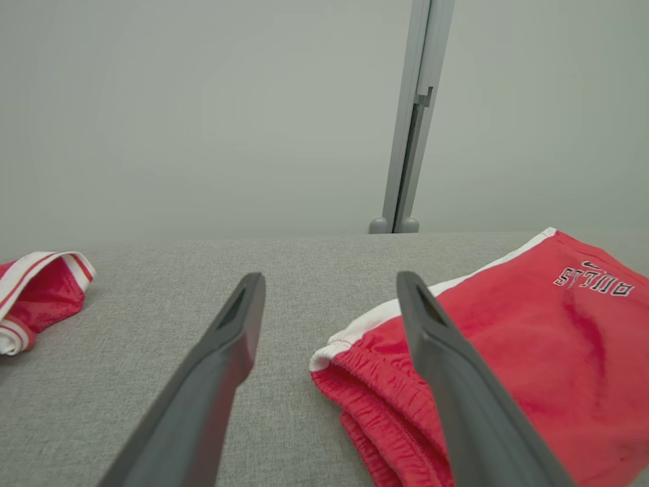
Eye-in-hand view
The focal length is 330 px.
quick q: the spot at column 430, row 429 farther from cam than the spot at column 630, row 107? Answer yes or no.
=> No
From this vantage point, how far off is the spot at column 170, row 344?
=> 9.0 inches
What's the distance from my viewpoint to the spot at column 427, row 126?
=> 25.5 inches
Determine whether the spot at column 74, row 48 is located at a distance greater than 40 inches from the camera. Answer yes or no.
=> No
what depth is the spot at column 76, row 355 at
=> 8.6 inches
Distance, the spot at column 74, row 48 to the spot at column 427, row 126?
=> 23.8 inches
From the viewpoint of this shot, is the spot at column 620, row 202 under 20 inches away? Answer yes or no.
=> No
